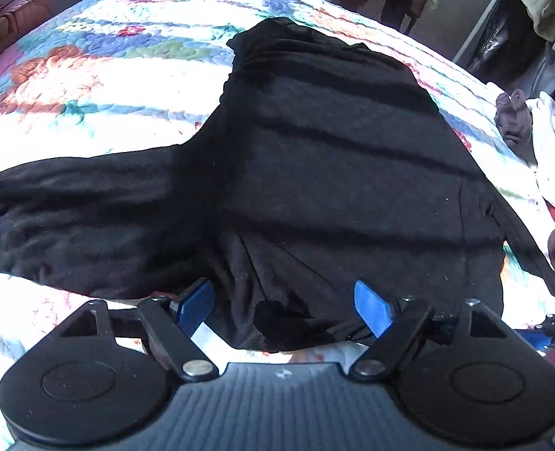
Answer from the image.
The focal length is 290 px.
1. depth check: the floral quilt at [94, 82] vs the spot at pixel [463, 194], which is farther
the spot at pixel [463, 194]
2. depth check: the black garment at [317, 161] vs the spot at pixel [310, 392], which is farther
the black garment at [317, 161]
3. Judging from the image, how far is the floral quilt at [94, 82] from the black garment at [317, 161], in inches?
10.9 in
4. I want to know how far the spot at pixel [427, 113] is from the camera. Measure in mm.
399 mm
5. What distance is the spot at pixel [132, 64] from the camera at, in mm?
296 mm
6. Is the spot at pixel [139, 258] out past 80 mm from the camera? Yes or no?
yes
